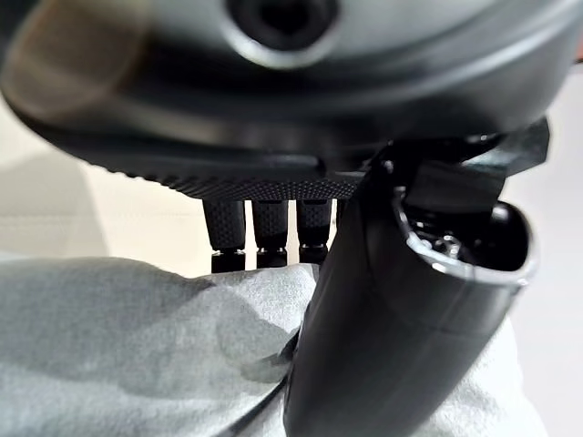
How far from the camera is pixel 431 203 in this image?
8.2cm

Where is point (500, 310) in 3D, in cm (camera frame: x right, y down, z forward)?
(4.9, 2.0, 6.8)

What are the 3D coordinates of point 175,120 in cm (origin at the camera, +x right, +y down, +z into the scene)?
(-2.4, -2.0, 5.2)

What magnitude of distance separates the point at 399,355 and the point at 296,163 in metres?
0.06

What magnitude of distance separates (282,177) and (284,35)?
3.5 cm

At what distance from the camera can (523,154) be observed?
2.82 inches

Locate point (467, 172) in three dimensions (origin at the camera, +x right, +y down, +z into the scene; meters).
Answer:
(0.044, -0.015, 0.075)

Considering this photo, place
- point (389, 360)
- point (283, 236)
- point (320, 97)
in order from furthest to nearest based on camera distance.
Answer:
point (283, 236), point (389, 360), point (320, 97)

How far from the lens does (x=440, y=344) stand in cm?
7.5

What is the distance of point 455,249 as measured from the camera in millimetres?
82

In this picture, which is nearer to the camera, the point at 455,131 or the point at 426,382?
the point at 455,131

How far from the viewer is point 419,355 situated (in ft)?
0.26

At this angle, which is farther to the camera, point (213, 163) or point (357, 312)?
point (357, 312)

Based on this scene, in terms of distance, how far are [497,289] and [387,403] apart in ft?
0.16

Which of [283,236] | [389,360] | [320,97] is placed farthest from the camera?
[283,236]

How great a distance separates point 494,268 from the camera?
0.08 metres

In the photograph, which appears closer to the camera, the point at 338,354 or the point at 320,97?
the point at 320,97

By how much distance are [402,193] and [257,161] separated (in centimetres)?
4.3

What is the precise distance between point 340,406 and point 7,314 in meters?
0.13

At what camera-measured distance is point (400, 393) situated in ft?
0.27

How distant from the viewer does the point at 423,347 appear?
3.05 inches

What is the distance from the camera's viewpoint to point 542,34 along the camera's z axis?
4.2cm

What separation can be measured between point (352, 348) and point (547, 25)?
82 millimetres
